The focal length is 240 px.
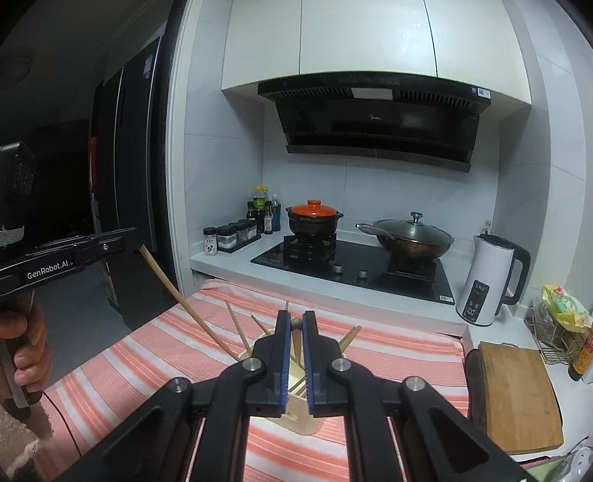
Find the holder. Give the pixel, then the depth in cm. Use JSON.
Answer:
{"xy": [303, 422], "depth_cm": 30.4}

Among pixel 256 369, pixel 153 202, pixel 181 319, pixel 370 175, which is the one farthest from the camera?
pixel 370 175

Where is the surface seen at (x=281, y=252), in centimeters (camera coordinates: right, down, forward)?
(-6.3, 4.7, 100.6)

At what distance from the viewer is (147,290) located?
1.07 metres

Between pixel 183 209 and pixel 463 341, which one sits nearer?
pixel 463 341

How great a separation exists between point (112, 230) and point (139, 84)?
882mm

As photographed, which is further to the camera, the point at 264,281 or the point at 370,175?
the point at 370,175

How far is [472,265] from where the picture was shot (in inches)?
21.48

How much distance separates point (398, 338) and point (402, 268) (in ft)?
1.08

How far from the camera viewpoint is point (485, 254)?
0.49m

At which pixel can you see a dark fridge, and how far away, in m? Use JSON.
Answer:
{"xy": [123, 178], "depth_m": 0.962}

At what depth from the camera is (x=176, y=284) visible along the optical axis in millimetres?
912

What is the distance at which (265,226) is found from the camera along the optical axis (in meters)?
1.26

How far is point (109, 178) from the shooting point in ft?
3.46

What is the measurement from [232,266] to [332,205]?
2.040ft

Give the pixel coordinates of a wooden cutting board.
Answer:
[517,393]

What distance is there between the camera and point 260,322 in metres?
0.63

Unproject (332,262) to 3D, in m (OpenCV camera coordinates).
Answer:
(0.140, 0.081, 0.922)

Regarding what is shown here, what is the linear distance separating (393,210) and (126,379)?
3.987 ft

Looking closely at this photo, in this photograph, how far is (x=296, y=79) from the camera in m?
0.76
